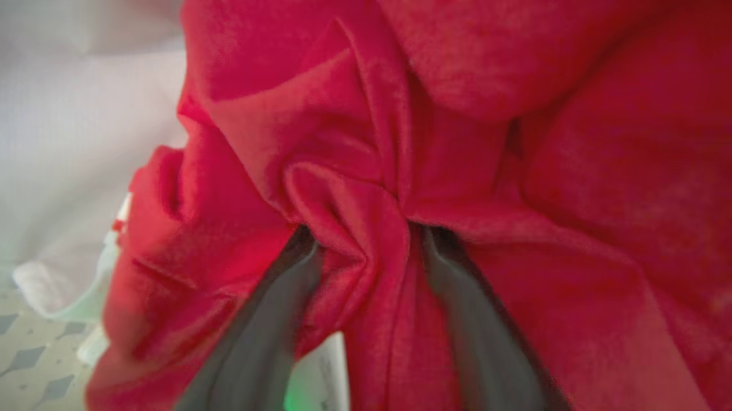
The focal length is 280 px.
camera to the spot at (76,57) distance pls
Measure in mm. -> 70mm, roughly.
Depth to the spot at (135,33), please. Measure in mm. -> It's about 77mm away.
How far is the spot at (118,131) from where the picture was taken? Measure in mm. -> The spot at (118,131) sits about 87mm away.
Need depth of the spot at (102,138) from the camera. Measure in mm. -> I'd say 84mm.
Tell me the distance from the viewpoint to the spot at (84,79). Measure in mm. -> Looks like 74mm.
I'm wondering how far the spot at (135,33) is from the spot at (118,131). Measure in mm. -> Best guess: 31mm.
